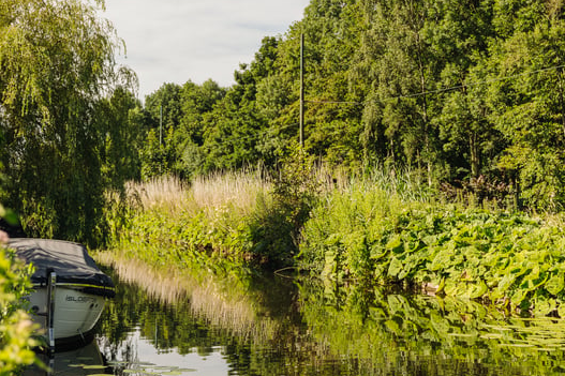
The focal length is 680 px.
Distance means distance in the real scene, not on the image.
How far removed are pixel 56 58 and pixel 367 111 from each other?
2245cm

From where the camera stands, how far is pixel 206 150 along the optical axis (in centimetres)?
5645

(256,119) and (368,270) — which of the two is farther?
(256,119)

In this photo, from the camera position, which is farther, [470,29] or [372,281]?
[470,29]

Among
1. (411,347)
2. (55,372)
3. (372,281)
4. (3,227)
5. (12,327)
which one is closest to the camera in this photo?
(12,327)

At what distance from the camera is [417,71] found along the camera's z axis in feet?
117

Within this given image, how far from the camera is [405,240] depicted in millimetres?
13996

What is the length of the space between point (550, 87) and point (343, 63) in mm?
17069

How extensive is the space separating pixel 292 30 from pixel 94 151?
40098mm

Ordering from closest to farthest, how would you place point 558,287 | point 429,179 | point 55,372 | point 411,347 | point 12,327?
1. point 12,327
2. point 55,372
3. point 411,347
4. point 558,287
5. point 429,179

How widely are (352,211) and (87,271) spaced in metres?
8.19

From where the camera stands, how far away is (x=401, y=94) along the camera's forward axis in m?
33.6

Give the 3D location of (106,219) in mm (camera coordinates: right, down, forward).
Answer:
(-3730, 660, 14431)

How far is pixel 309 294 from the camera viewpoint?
13.5m

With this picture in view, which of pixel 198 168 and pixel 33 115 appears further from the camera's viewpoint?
pixel 198 168

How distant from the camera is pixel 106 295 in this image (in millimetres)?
8468

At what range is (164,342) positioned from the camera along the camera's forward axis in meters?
8.87

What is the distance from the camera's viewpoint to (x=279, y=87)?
48.3 metres

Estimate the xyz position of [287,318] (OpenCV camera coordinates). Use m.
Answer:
(0.08, 2.04, 10.61)

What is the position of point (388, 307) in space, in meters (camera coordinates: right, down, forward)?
(1.77, 2.00, 11.35)

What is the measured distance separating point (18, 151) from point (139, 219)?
637 inches

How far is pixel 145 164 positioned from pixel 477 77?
91.1 feet

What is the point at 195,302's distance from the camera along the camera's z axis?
1236cm
